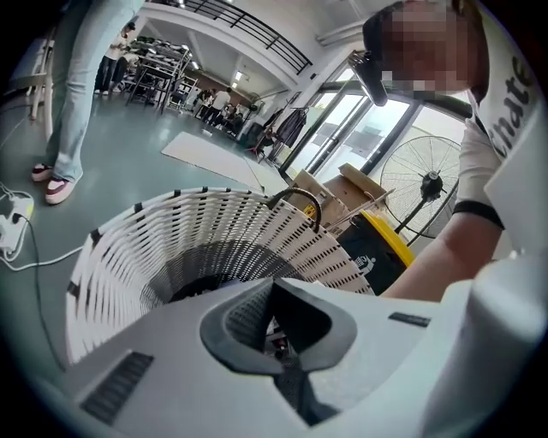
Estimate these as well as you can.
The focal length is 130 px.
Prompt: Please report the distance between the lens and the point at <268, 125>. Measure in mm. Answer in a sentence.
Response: The z-distance from the camera to the point at <268, 125> is 2617 mm.

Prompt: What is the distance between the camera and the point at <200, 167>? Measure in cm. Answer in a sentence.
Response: The point at <200, 167> appears at a camera distance of 103.0 cm.

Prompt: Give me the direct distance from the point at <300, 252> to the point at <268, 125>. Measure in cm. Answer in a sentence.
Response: The point at <300, 252> and the point at <268, 125> sit about 316.6 cm from each other.

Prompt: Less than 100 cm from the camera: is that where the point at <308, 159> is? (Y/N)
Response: N

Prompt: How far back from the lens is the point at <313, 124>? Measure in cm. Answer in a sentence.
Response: The depth of the point at <313, 124> is 238.6 cm.

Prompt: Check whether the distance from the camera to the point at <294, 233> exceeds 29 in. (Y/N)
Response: N

